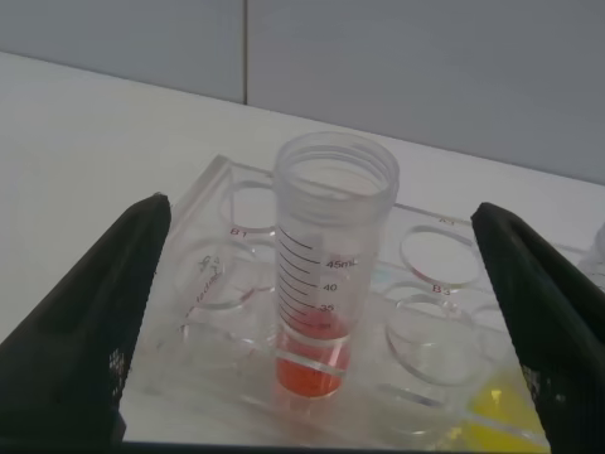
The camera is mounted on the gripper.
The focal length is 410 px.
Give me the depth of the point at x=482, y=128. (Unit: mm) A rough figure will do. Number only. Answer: 328
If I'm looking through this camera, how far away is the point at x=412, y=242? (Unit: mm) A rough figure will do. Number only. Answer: 260
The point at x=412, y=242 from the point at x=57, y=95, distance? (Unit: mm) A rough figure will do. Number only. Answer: 335
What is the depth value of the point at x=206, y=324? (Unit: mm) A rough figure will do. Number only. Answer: 202
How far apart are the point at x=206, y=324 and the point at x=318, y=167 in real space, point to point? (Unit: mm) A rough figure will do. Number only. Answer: 156
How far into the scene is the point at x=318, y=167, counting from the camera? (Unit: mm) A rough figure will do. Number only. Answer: 311
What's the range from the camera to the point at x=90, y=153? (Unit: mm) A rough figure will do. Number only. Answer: 301
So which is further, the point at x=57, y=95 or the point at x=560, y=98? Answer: point at x=57, y=95
